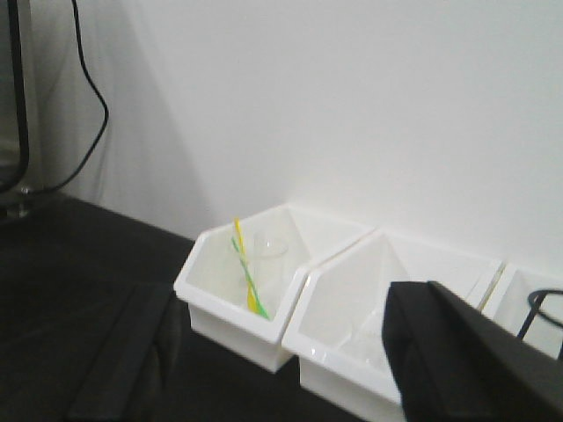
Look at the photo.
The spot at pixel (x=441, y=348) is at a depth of 3.4 inches.
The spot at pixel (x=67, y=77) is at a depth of 38.2 inches.
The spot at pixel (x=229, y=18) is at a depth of 27.2 inches.
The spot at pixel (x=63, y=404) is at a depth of 2.7 inches.
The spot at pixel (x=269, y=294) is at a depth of 21.8 inches.
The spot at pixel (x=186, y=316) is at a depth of 23.4 inches.
